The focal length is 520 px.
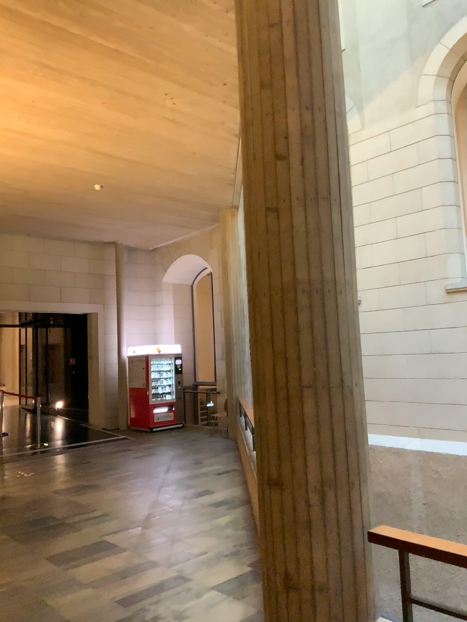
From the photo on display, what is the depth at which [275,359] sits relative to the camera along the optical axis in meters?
2.39

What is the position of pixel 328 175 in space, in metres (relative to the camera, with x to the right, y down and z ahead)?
(0.45, -0.60, 2.41)

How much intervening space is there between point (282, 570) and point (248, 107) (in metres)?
2.19

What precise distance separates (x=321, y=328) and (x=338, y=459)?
58 centimetres

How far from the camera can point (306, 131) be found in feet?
7.90

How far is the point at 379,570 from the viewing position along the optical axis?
8.19 ft

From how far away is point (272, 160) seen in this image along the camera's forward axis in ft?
8.00

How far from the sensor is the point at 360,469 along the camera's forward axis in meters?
2.30

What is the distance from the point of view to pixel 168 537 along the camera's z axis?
15.5ft

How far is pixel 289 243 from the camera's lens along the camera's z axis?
7.77 feet

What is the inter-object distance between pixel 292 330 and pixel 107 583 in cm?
281

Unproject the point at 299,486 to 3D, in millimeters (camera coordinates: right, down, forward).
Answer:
(292, 797, 2266)

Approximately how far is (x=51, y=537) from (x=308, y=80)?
452 cm

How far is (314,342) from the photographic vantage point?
2312 millimetres

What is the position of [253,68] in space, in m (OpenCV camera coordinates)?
(0.10, -1.17, 2.56)

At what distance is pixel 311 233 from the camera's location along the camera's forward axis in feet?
7.75

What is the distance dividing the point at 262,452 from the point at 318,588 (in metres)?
0.61
